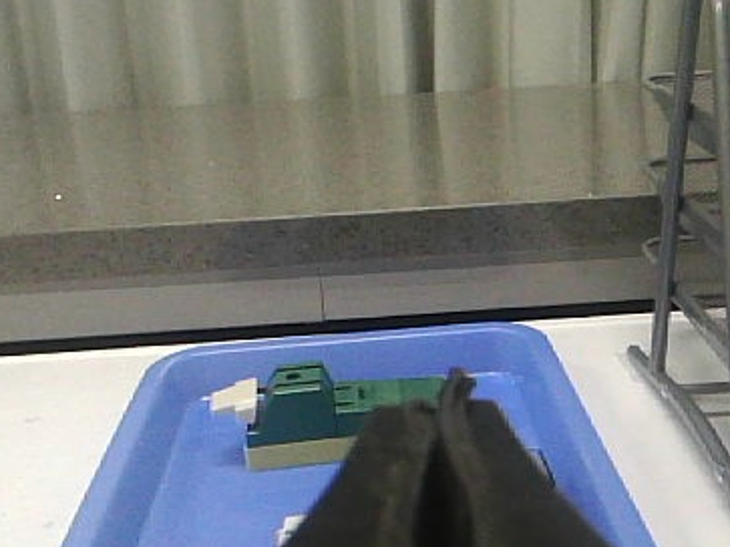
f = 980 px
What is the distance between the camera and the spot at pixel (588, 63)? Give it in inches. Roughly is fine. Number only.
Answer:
52
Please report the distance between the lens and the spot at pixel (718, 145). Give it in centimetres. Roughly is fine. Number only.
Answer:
46
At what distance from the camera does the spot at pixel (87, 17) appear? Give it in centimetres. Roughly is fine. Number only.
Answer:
132
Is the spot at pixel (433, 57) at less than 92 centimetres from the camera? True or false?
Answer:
False.
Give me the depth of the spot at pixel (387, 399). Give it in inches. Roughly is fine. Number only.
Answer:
22
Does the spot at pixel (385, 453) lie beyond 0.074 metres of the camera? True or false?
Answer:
True.
